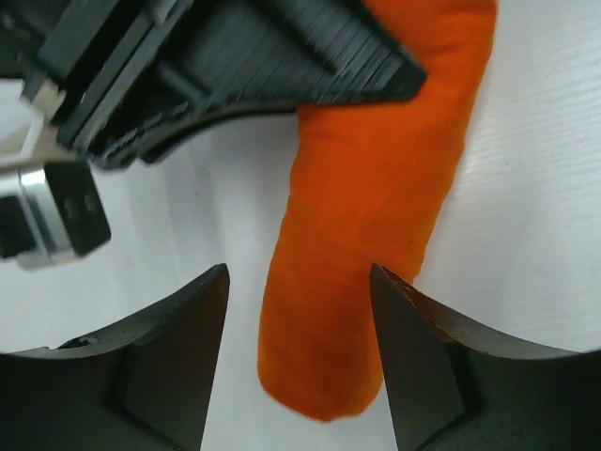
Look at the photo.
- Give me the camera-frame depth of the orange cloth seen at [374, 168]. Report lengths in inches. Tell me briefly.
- 5.6 inches from the camera.
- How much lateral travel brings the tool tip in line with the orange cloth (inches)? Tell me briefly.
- My estimate is 1.2 inches to the right.
